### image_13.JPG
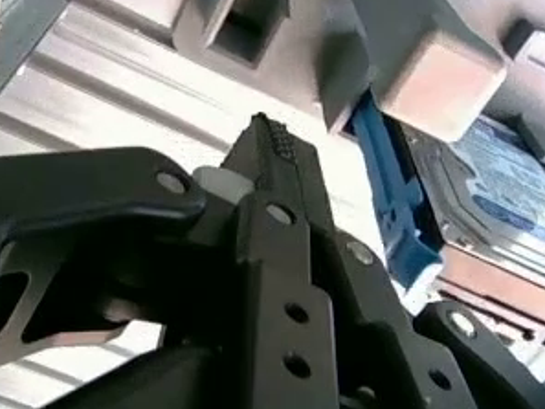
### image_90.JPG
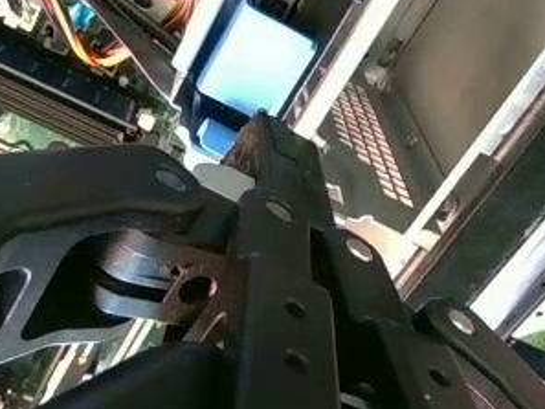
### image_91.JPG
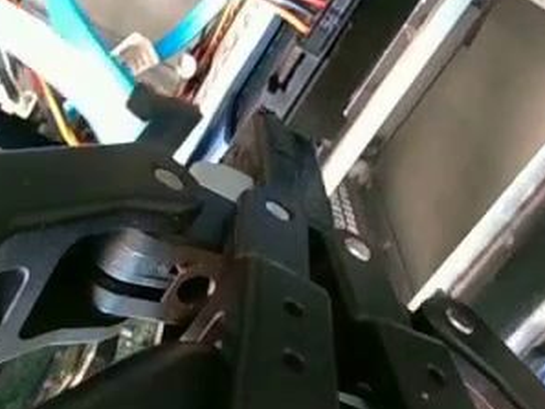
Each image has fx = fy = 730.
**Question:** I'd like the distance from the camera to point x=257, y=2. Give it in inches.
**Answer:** Roughly 7.5 in from the viewpoint.

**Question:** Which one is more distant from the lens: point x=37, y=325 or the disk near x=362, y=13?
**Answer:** The disk near x=362, y=13, it's more distant.

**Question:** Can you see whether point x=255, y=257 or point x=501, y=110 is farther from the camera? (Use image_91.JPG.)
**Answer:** Point x=501, y=110 is further away.

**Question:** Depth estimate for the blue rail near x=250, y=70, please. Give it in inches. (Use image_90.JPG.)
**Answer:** I'd say 7.5 in.

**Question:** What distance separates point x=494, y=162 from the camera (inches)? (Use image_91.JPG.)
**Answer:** The depth is 10.0 in.

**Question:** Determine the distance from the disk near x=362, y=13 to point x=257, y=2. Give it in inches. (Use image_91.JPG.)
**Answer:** 1.1 in

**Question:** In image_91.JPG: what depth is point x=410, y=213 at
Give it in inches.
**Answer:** Around 11.7 in.

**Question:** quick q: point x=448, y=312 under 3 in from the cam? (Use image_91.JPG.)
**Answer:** No.

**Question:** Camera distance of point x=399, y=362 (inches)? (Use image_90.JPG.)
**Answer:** Close to 3.7 in.

